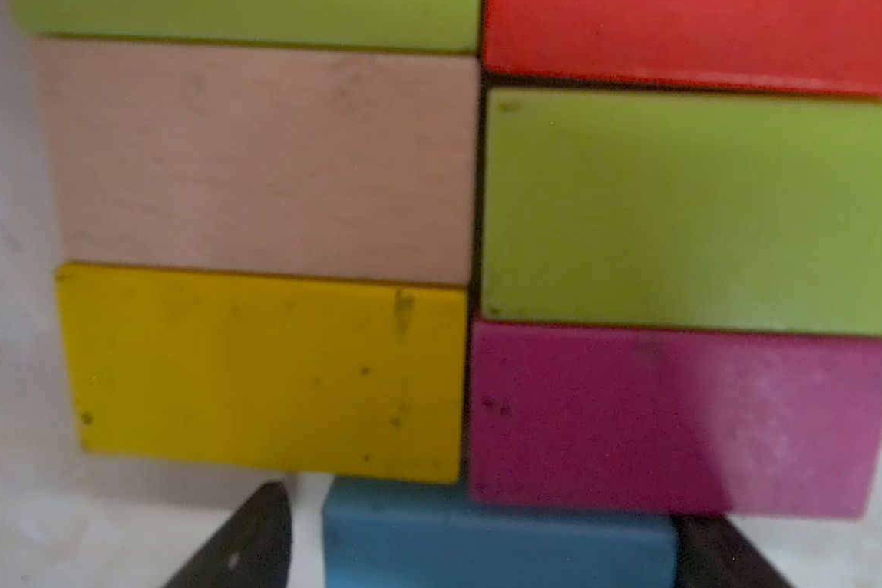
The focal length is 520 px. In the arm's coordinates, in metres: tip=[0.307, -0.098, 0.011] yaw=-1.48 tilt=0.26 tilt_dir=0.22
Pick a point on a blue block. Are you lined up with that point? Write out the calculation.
Blue block: at (491, 578)
Spot straight below the gripper: (471, 512)
Offset right in the image ~ 0.004 m
Offset up in the image ~ -0.001 m
Image right, in the arm's axes = (cos(yaw), sin(yaw)) = (cos(-1.48), sin(-1.48)) = (0.091, -0.996)
Image up, in the arm's axes = (-sin(yaw), cos(yaw)) = (0.996, 0.091)
Move = offset right * image right + offset up * image up = 0.004 * (0.091, -0.996) + (-0.001) * (0.996, 0.091) = (-0.001, -0.004) m
Goal = tip + move = (0.307, -0.098) + (-0.001, -0.004) = (0.306, -0.102) m
Length of the move = sqrt((-0.001)**2 + (-0.004)**2) = 0.004 m
Lined up (within 0.02 m)? 0.004 < 0.02, so yes
